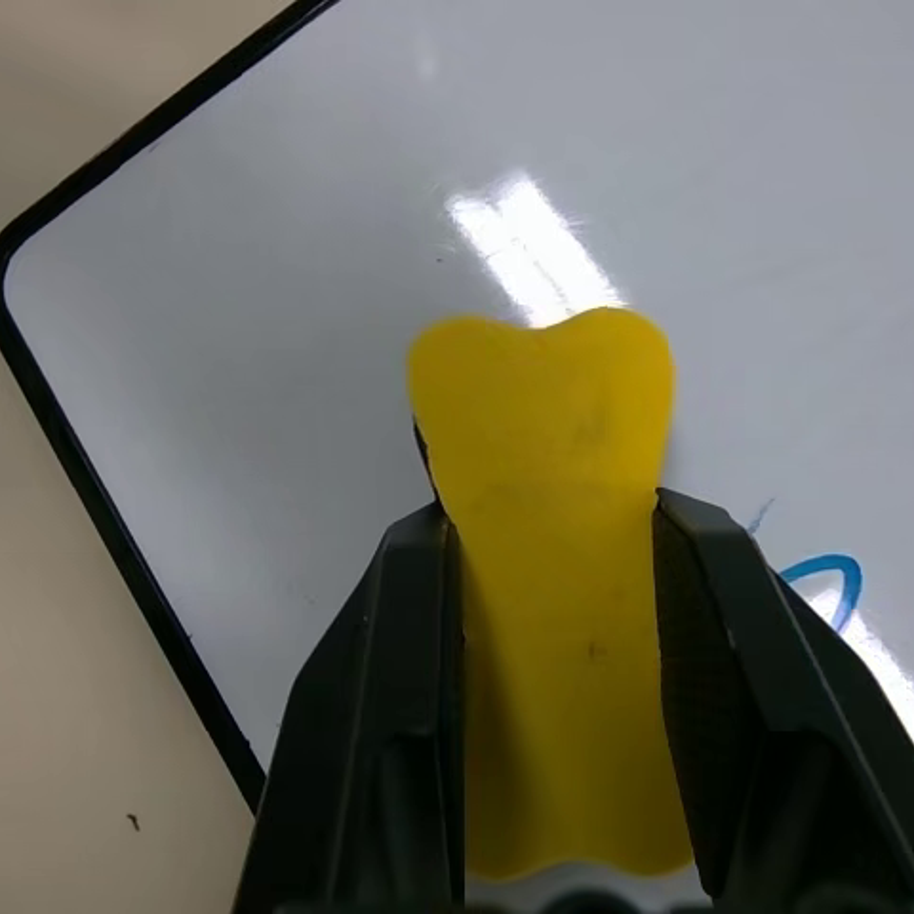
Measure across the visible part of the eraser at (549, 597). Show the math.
Real span: about 6.6 cm
Edges: (538, 329), (560, 863)
Apparent span = sqrt((560 - 538)^2 + (863 - 329)^2) = 534 px
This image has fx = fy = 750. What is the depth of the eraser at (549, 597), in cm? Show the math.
Distance = focal length * real span / apparent span = 750 * 6.6 / 534 = 9.3 cm
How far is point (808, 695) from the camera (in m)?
0.063
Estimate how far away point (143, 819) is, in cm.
11.3
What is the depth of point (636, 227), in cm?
12.2
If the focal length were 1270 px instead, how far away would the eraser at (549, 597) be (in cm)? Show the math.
Distance = focal length * real span / apparent span = 1270 * 6.6 / 534 = 15.7 cm
